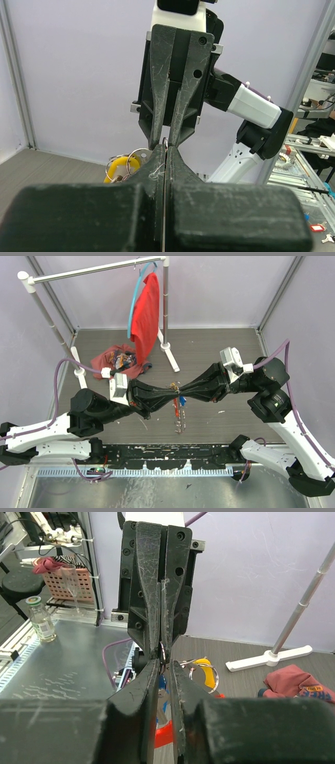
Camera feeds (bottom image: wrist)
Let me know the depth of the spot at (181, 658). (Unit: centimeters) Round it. 80 cm
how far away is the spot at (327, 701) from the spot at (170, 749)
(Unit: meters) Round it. 0.45 m
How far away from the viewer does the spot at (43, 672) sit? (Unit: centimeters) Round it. 71 cm
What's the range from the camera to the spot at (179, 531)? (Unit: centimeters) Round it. 19 cm
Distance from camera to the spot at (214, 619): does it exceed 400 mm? yes
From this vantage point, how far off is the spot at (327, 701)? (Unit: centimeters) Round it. 61 cm
